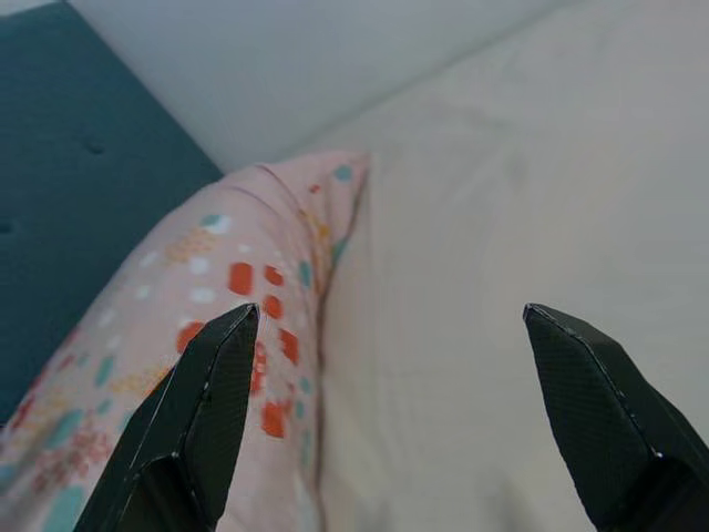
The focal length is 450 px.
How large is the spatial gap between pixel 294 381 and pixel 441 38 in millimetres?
732

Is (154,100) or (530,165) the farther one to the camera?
(154,100)

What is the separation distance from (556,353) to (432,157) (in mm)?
535

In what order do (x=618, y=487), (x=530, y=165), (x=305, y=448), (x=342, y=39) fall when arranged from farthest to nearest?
(x=342, y=39), (x=530, y=165), (x=305, y=448), (x=618, y=487)

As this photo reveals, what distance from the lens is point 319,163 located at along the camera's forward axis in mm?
644

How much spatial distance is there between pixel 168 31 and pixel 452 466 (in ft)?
2.940

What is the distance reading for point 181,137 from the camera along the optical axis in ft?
3.147

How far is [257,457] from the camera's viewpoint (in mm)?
295

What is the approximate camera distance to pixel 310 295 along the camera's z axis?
478 millimetres

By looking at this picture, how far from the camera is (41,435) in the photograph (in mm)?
320

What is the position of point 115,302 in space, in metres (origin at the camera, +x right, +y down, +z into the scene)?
(-0.227, 0.040, 0.420)

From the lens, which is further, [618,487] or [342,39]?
[342,39]

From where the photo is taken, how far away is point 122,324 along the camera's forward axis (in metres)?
0.380

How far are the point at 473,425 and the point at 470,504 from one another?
0.167ft

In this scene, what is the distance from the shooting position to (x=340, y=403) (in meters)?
0.386

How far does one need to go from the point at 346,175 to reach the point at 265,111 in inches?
13.53

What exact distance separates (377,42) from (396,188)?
0.398 metres

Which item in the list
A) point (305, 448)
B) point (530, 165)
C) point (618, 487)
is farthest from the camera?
point (530, 165)

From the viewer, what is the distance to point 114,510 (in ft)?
0.203

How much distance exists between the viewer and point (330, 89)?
88.8cm

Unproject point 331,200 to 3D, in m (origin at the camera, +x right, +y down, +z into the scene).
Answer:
(-0.033, -0.082, 0.616)

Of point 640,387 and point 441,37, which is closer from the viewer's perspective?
point 640,387

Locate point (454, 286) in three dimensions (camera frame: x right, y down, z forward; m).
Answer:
(0.091, 0.024, 0.410)
